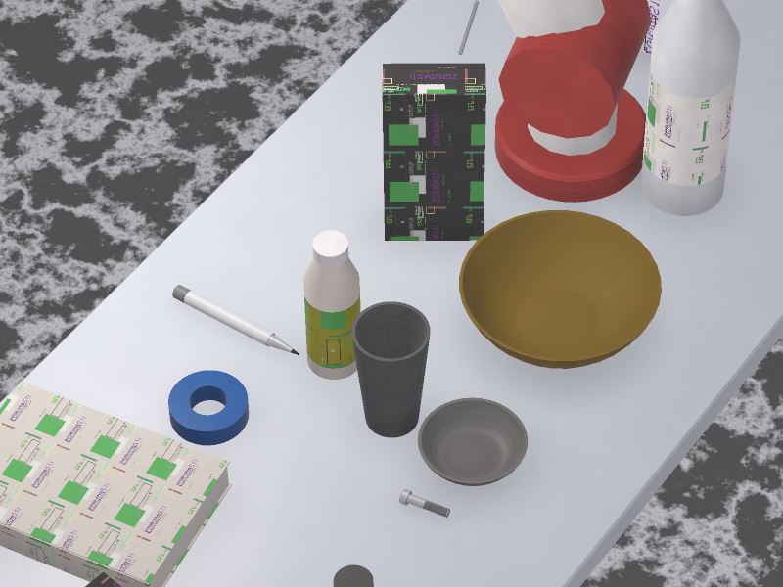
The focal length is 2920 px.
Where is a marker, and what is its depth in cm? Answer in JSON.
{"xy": [230, 318], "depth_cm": 255.5}
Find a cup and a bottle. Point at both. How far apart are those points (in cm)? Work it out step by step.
Cup: at (391, 365), depth: about 239.5 cm
Bottle: at (331, 306), depth: about 245.2 cm
Offset across the image: about 6.9 cm
Depth offset = 245.2 - 239.5 = 5.7 cm
Straight-line distance = sqrt(offset across the image^2 + depth offset^2) = sqrt(6.9^2 + 5.7^2) = 8.9 cm
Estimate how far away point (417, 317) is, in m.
2.428
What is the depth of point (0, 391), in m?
3.308
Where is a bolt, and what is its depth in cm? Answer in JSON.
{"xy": [423, 503], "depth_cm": 242.2}
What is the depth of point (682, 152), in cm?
258.6
